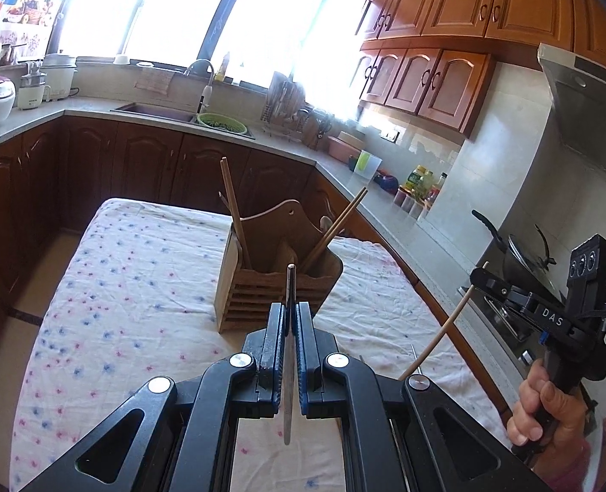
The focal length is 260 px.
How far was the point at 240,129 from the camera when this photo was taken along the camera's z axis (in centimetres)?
137.3

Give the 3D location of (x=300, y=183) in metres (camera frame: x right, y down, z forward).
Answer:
(-0.015, -0.347, 1.444)

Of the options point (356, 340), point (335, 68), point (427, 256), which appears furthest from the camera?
point (335, 68)

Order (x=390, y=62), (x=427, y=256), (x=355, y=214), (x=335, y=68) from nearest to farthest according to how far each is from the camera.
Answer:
(x=427, y=256)
(x=355, y=214)
(x=390, y=62)
(x=335, y=68)

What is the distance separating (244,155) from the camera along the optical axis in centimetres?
126.5

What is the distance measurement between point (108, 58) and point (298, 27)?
1428 mm

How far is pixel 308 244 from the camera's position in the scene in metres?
0.380

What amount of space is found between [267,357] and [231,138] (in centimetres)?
129.2

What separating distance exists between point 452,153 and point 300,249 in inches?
49.48

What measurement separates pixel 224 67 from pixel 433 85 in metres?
1.273

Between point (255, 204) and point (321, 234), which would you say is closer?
point (321, 234)

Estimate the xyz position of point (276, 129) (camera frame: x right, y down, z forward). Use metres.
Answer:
(-0.168, -0.759, 1.593)

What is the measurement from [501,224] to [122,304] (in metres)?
1.065

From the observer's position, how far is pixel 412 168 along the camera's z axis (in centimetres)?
145.9

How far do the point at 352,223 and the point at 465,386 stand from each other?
73.8cm

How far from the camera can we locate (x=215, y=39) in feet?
4.474

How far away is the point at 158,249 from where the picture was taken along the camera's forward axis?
42.3cm

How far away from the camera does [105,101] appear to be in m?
1.100

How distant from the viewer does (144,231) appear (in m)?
0.445

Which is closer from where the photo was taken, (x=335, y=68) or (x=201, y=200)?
(x=201, y=200)

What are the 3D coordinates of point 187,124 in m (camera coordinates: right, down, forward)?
(-0.562, -0.599, 1.108)

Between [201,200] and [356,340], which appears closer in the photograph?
[356,340]

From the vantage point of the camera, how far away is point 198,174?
1243 millimetres
